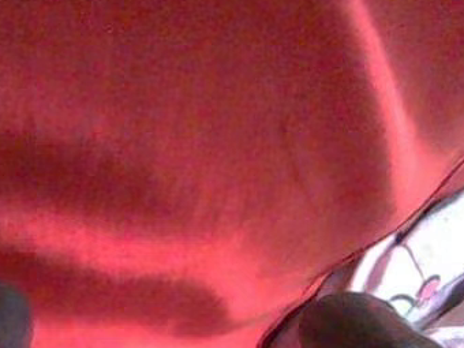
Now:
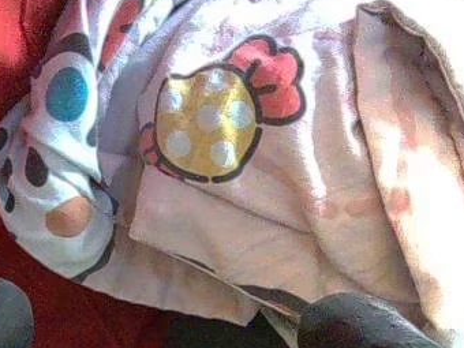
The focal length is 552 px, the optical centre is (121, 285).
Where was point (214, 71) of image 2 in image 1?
out of view
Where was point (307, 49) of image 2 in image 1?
out of view
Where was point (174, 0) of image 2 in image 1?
hidden
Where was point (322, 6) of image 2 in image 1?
out of view
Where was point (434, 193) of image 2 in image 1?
out of view
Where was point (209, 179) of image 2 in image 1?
out of view
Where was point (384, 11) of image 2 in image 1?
out of view
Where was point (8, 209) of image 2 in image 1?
out of view
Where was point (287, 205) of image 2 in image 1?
out of view
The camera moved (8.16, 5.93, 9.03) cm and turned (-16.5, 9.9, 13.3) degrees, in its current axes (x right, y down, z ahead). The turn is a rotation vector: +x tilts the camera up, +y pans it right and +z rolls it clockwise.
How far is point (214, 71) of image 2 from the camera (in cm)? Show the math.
Match in image 1: out of view, so can't triangulate
Estimated depth ≈ 30.7 cm
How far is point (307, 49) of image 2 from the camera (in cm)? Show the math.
Match in image 1: out of view, so can't triangulate
Estimated depth ≈ 29.7 cm
